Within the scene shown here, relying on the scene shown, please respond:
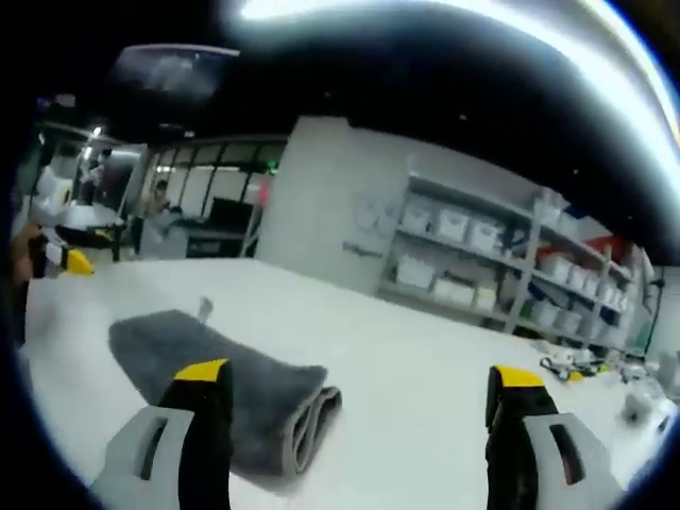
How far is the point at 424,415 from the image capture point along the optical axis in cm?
29.4

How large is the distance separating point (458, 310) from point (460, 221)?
1.287 m

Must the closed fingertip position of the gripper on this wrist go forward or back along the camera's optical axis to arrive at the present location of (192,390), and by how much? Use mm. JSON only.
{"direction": "back", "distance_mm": 60}

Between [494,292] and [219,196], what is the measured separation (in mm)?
5367

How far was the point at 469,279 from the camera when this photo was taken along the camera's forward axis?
2.893m

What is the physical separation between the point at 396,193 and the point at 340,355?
9.808 feet

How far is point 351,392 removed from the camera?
12.97 inches

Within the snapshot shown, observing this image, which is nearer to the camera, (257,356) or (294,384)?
(294,384)

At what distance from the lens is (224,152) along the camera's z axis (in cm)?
407.9

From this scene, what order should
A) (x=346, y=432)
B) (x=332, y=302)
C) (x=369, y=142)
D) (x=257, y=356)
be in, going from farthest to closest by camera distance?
(x=369, y=142)
(x=332, y=302)
(x=257, y=356)
(x=346, y=432)

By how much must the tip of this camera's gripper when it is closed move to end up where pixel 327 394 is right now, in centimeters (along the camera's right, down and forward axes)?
(-4.6, 11.2, 12.8)

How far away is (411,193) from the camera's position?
9.498 feet

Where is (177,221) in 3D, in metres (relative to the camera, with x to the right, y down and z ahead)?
(-2.003, -0.492, 1.953)

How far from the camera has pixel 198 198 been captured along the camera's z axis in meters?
4.206

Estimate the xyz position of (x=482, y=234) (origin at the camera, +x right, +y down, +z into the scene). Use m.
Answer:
(1.455, -0.346, 2.248)

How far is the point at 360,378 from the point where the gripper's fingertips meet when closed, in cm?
29.6

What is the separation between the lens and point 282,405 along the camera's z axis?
0.702 feet

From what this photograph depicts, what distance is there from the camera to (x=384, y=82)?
2.269m

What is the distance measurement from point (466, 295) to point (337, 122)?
333.9 centimetres

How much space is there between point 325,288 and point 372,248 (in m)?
2.195

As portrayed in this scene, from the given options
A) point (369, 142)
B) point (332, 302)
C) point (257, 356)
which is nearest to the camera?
point (257, 356)

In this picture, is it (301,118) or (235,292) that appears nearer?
(235,292)

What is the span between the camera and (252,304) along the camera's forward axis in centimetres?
58.6

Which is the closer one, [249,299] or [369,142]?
[249,299]

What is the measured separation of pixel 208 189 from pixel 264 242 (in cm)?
235.4

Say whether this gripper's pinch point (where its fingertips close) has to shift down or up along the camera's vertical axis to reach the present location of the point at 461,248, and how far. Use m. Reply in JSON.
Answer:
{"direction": "up", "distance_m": 0.237}

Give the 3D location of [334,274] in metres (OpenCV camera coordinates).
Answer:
(-0.294, 0.145, 3.293)
